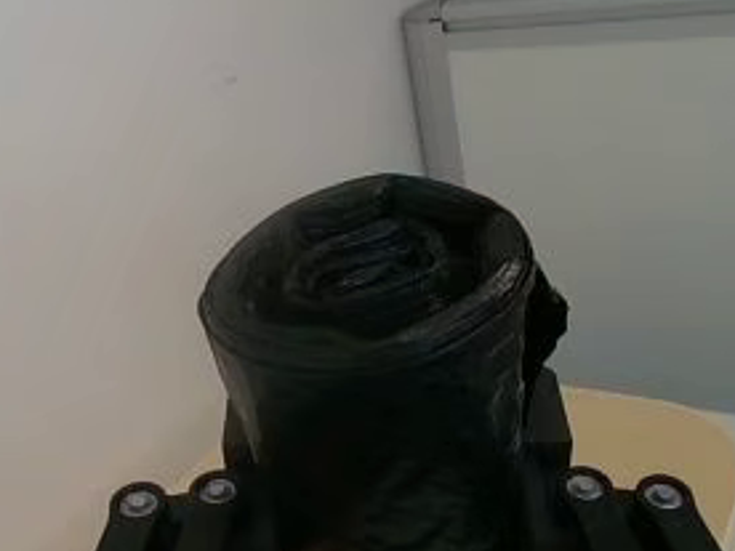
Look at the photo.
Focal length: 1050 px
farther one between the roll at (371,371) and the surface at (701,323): The surface at (701,323).
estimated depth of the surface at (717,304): 74 cm.
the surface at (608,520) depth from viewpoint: 15 cm.
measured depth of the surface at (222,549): 14 cm.
